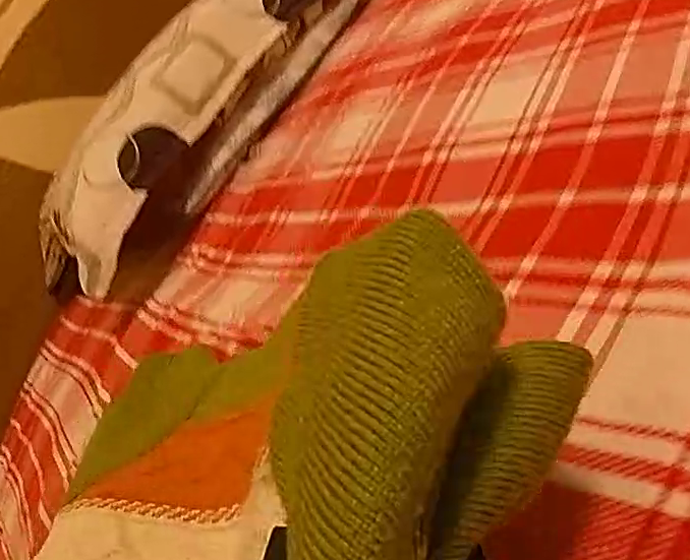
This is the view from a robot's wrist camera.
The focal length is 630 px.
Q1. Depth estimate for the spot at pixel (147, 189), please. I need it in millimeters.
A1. 598 millimeters

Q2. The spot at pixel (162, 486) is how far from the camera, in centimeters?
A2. 19.3 centimeters

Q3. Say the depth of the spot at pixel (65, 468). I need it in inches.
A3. 20.6 inches

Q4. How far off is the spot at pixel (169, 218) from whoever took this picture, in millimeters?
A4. 666 millimeters

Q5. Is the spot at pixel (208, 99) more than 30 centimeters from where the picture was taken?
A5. Yes

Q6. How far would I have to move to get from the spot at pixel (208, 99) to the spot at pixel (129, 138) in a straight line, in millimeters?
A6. 97 millimeters

